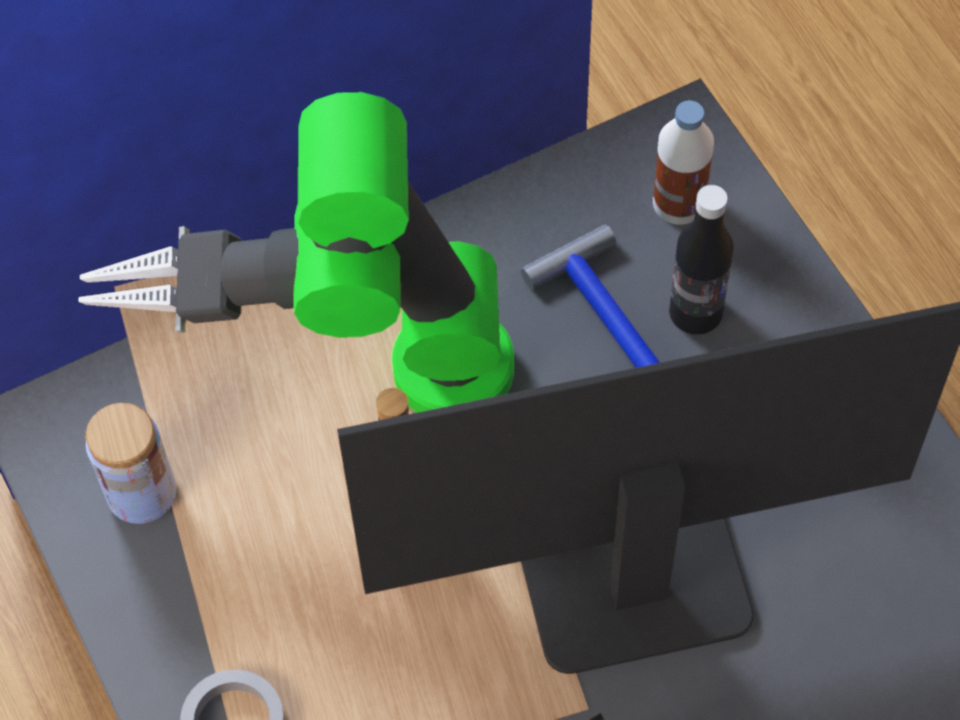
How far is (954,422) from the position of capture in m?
3.132

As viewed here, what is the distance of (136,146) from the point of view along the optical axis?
100.98 inches

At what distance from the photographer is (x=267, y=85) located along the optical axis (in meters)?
2.594

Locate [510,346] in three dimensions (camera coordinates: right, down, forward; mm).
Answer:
(33, -15, 2317)

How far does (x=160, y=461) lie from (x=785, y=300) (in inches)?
28.19

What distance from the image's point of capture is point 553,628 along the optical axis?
218.5 centimetres

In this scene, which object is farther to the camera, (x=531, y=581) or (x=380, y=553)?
(x=531, y=581)

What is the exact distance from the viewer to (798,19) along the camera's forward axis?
11.455 feet

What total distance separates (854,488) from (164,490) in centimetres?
70.9

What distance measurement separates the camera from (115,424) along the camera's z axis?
215.5 cm

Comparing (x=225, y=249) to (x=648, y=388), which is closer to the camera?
(x=648, y=388)

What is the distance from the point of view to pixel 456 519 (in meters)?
1.978

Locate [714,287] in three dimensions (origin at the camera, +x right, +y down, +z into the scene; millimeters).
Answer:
(250, -77, 2275)

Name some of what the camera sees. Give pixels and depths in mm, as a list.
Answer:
- jar (130, 463): 2140 mm

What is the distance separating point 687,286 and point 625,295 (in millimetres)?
122

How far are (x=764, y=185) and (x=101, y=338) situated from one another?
94.8 cm

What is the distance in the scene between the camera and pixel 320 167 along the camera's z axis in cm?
194.8

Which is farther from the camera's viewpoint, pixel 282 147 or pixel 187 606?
pixel 282 147
